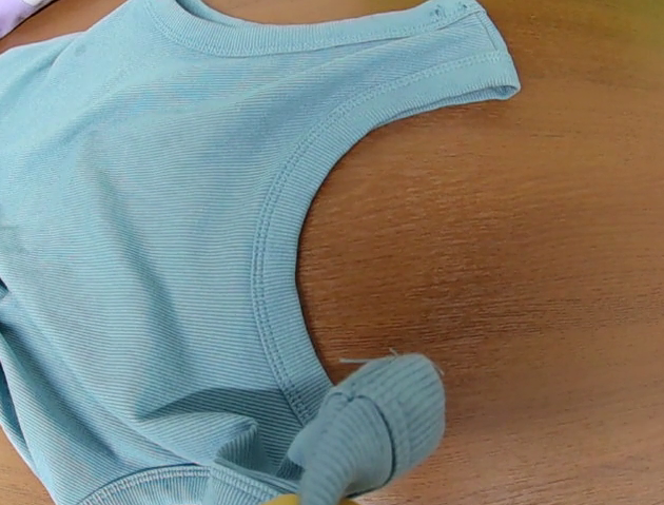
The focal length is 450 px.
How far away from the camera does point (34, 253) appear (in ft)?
0.669

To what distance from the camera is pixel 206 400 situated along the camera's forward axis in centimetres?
17.3

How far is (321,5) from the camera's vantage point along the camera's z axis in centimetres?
22.4

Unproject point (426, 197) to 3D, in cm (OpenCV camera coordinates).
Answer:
(4.1, -2.4, 19.0)

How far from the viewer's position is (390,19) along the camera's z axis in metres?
0.206

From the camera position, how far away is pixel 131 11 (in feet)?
0.743

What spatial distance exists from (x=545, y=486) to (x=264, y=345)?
0.454ft

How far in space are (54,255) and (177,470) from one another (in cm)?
12.8

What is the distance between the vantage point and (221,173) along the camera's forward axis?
0.199 metres

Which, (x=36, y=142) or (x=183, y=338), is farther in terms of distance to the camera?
(x=36, y=142)

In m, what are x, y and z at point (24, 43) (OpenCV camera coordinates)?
(-0.248, -0.177, 0.260)

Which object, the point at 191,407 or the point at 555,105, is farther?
the point at 555,105

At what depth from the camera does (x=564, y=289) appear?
0.174 m

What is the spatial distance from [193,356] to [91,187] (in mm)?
108

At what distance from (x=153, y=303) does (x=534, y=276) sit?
0.169 m

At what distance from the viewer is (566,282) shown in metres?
0.175

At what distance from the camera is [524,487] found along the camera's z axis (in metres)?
0.155

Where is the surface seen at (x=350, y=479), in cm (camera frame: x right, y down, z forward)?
(0.4, 4.7, 8.3)

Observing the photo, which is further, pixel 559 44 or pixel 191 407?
pixel 559 44

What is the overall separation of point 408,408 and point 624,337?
13.2cm

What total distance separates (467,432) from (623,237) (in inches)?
4.63
